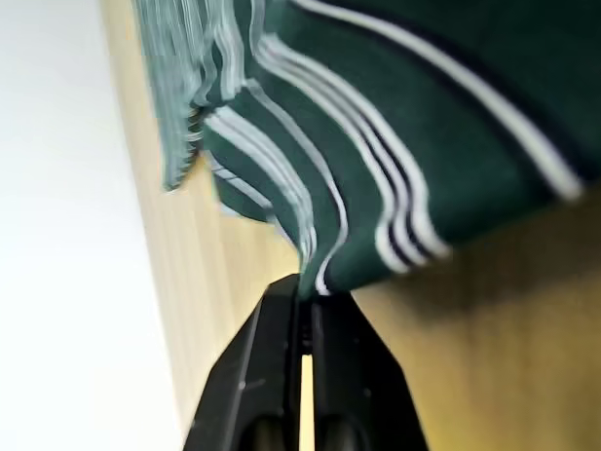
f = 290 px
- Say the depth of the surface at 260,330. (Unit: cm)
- 6.4 cm
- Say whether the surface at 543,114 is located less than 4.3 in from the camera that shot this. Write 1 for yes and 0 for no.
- 1
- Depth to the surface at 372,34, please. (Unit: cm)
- 7.2 cm
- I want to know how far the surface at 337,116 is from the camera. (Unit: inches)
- 3.5 in
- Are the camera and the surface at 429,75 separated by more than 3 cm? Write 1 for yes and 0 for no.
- 1
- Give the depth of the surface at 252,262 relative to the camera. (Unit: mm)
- 179 mm
